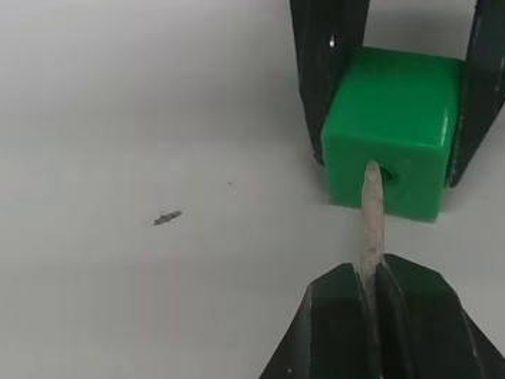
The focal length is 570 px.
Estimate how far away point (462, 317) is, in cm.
7.3
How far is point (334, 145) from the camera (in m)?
0.128
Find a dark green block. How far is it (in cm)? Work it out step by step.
Pixel: (389, 151)
Edge pixels: (326, 117), (454, 143)
Span in pixels = √((454 − 326)² + (143 − 117)²) = 131 px
Physical span ≈ 2.9 cm
Distance from the camera = focal length × physical span ÷ span in pixels = 570 × 2.9 ÷ 131 = 12.6 cm
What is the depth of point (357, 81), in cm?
13.3
